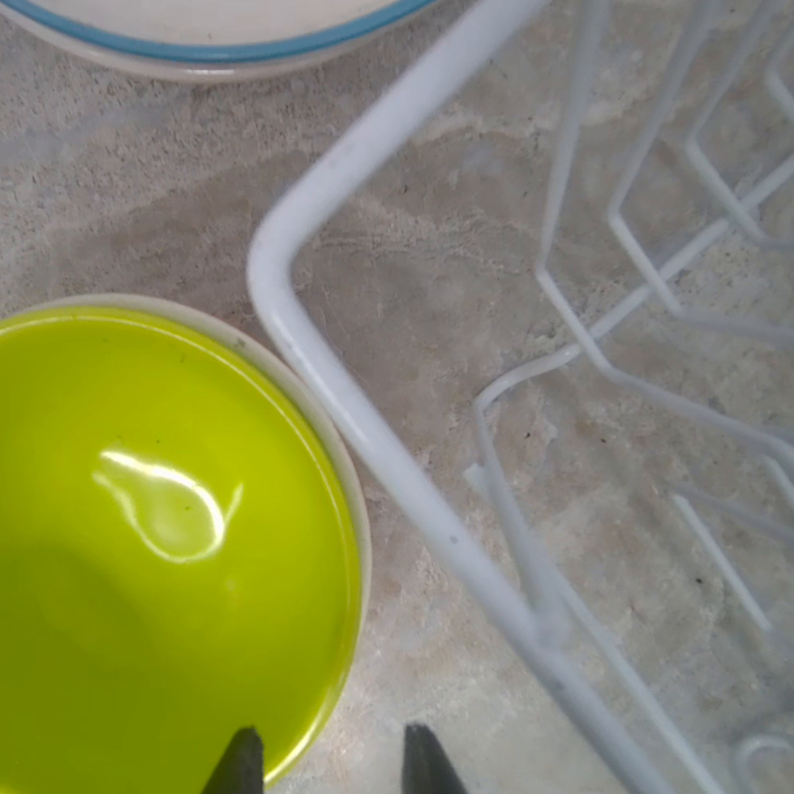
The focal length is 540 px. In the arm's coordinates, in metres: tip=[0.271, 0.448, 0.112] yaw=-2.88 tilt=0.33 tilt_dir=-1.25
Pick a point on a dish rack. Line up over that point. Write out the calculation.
Dish rack: at (335, 168)
Where the gripper would land: (328, 669)
Error right in the image: about 0.002 m
Error up in the image: about 0.083 m
Image right, in the arm's axes = (cos(yaw), sin(yaw)) = (cos(-2.88), sin(-2.88)) = (-0.966, -0.259)
Image up, in the arm's axes = (-sin(yaw), cos(yaw)) = (0.259, -0.966)
Move = error right * image right + error up * image up = 0.002 * (-0.966, -0.259) + 0.083 * (0.259, -0.966) = (0.020, -0.081) m
Goal = tip + move = (0.271, 0.448) + (0.020, -0.081) = (0.291, 0.367) m
Length of the move = sqrt(0.020^2 + (-0.081)^2) = 0.083 m
Lined up before the move (within 0.02 m)? 0.083 >= 0.02, so no
